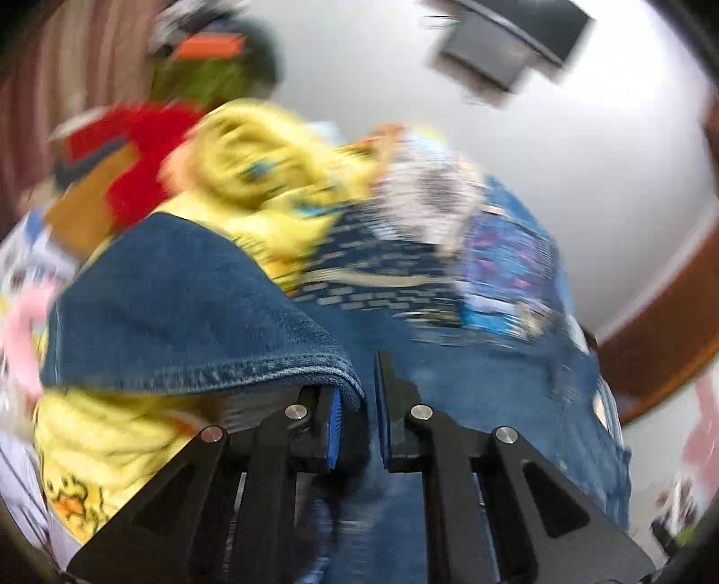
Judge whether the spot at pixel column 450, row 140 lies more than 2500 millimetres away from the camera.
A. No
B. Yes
A.
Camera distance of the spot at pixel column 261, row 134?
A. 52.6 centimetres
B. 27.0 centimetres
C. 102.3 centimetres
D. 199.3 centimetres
B.
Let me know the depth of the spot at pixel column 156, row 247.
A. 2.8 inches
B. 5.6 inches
B.
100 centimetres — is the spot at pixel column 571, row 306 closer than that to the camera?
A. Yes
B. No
A.
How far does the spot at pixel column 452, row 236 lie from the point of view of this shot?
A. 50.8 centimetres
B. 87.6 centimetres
A.
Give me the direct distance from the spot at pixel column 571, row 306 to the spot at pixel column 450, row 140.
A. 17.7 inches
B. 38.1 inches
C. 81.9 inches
B.
